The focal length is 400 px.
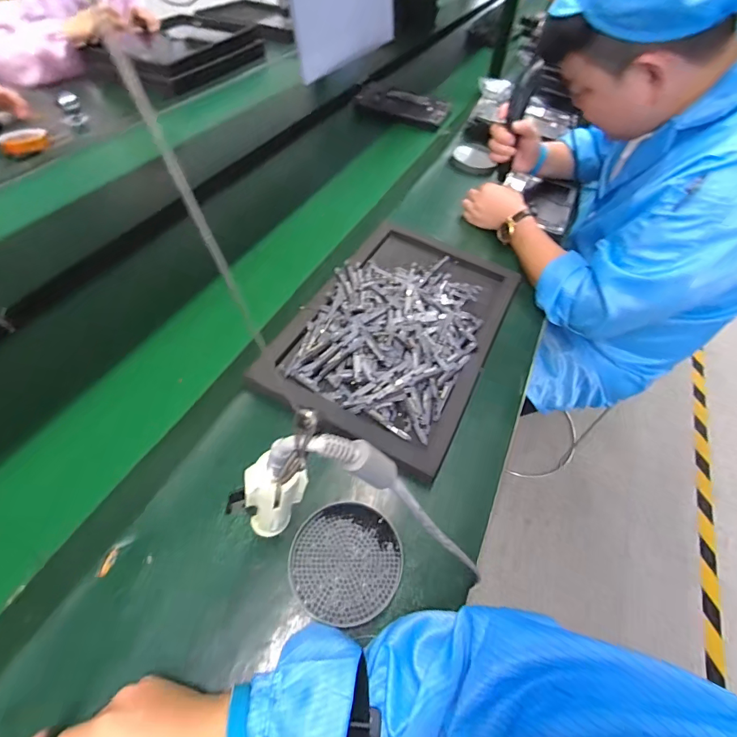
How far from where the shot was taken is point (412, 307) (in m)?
0.59

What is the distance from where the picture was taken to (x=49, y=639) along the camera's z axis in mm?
394

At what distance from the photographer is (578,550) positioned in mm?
1178

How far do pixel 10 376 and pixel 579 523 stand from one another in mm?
1312

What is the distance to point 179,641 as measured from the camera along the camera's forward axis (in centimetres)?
39.6

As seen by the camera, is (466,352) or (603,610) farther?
(603,610)

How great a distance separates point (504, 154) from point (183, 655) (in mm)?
887

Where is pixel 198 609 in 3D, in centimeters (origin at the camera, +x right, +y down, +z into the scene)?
(-16.1, 23.1, 41.1)

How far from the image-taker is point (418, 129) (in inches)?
39.90

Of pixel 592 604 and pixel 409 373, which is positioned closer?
pixel 409 373

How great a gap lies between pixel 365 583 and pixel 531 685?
0.632 feet

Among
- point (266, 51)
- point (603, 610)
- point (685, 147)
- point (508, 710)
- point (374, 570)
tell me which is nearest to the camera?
point (508, 710)

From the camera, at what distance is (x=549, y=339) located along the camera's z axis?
783 millimetres

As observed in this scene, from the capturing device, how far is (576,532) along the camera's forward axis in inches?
45.89

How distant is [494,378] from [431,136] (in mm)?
740

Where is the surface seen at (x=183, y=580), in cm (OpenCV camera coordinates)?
(-18.2, 20.9, 42.4)

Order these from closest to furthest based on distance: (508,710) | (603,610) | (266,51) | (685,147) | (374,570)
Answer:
1. (508,710)
2. (374,570)
3. (685,147)
4. (603,610)
5. (266,51)

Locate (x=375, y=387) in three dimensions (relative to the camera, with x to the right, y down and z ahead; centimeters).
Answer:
(1.1, 2.3, 52.1)

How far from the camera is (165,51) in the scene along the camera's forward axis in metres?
1.22

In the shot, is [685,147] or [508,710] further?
[685,147]

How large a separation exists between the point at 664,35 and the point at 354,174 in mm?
571

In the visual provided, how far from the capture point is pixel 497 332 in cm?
63.2

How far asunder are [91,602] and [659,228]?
77.7 centimetres
